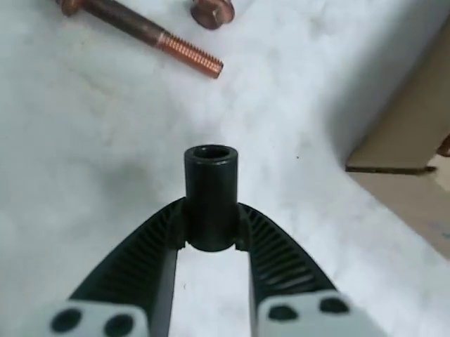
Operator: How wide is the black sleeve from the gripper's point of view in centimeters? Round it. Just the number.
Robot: 2
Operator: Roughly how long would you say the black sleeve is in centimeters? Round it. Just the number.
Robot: 4
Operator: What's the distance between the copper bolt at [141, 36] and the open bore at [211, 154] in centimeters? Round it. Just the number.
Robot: 6
